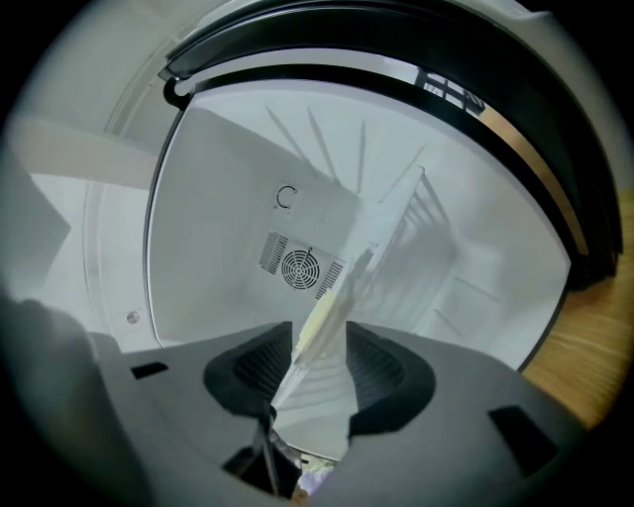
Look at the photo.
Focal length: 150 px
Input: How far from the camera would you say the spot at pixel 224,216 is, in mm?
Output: 219
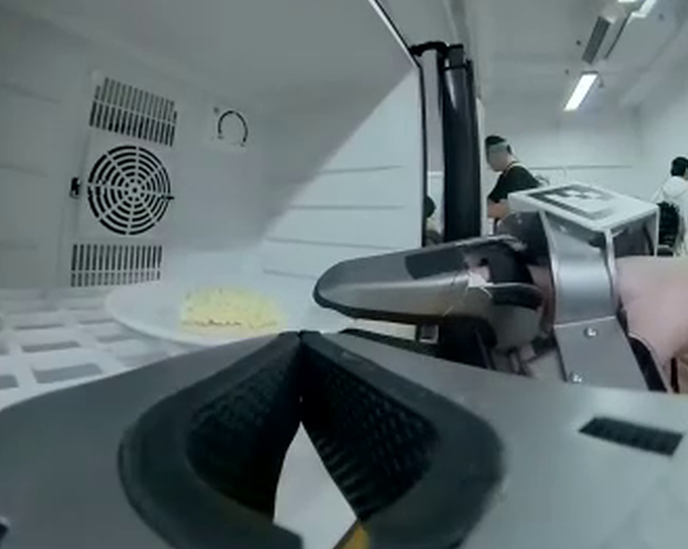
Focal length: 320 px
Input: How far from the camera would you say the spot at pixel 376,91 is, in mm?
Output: 293
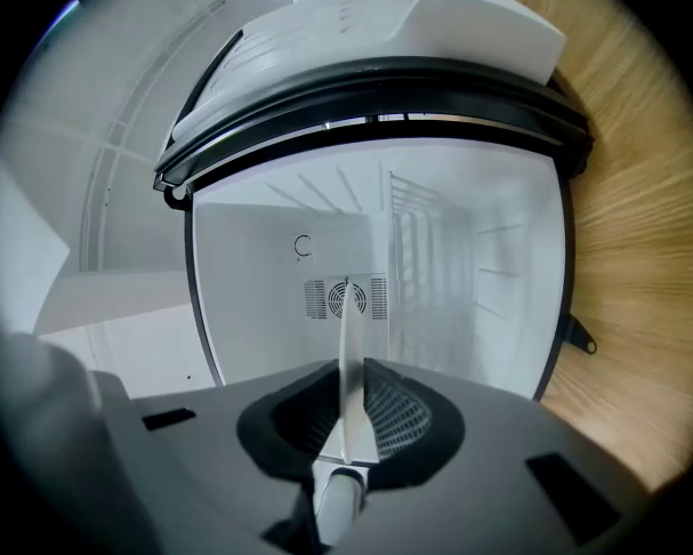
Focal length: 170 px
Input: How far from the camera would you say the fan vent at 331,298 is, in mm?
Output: 364
